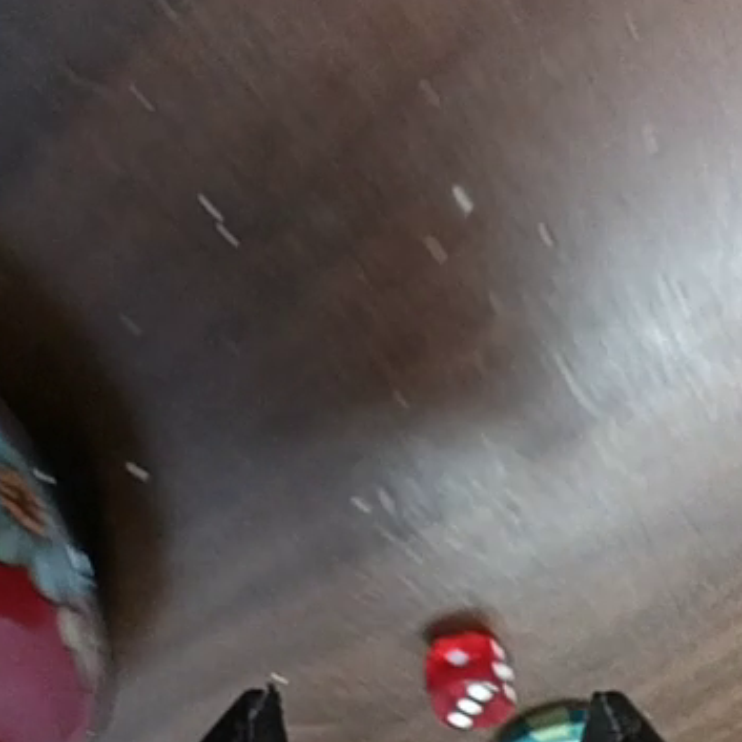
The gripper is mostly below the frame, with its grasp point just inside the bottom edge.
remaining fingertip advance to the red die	36 mm.
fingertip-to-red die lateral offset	Right by 8 mm.
